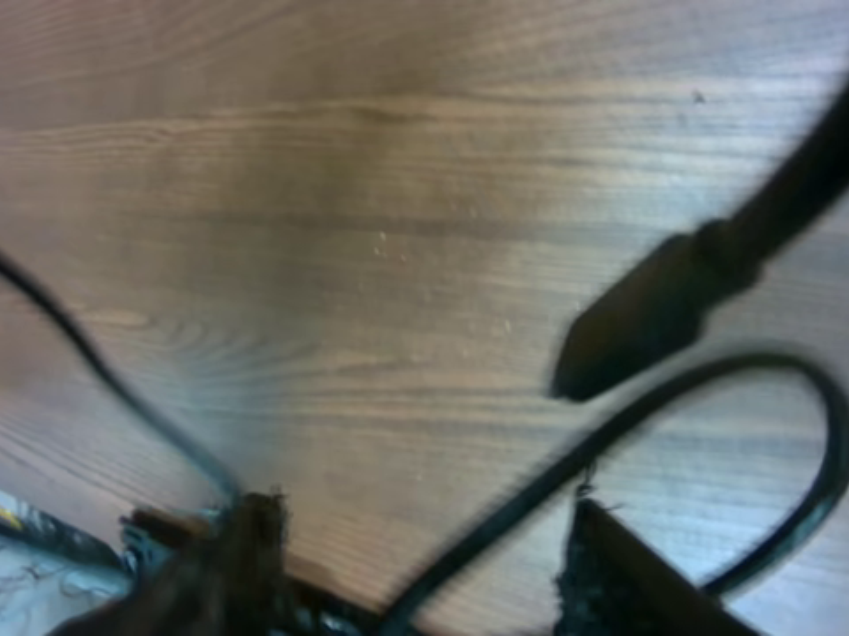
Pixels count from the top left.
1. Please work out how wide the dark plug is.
I'd put it at 1.8 inches.
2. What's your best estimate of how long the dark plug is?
4.7 inches.
